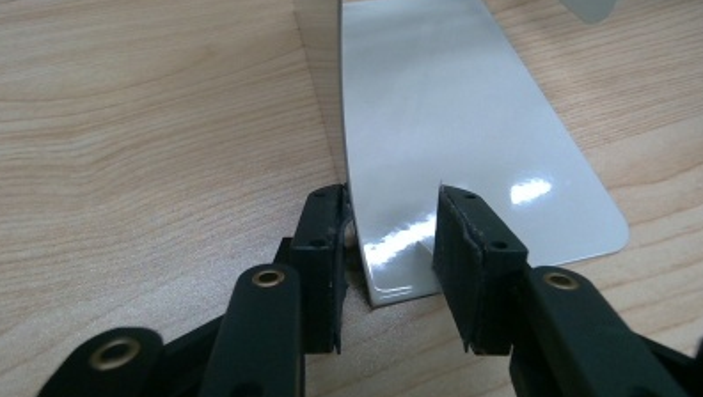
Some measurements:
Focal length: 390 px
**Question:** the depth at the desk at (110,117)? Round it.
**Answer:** About 0.14 metres

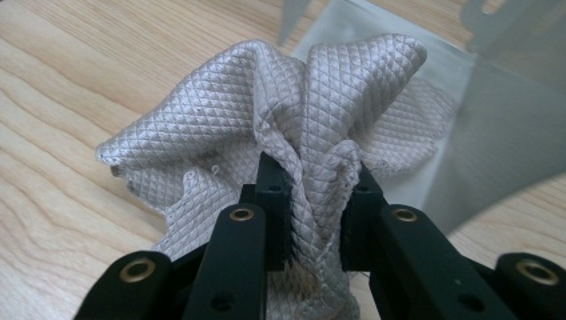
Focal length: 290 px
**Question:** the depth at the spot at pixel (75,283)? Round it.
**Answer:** About 0.10 metres

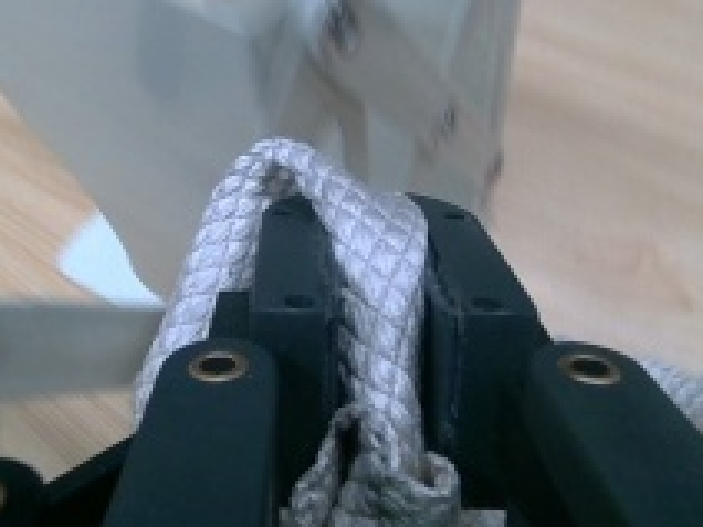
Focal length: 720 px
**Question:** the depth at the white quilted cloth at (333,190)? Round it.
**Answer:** About 0.10 metres

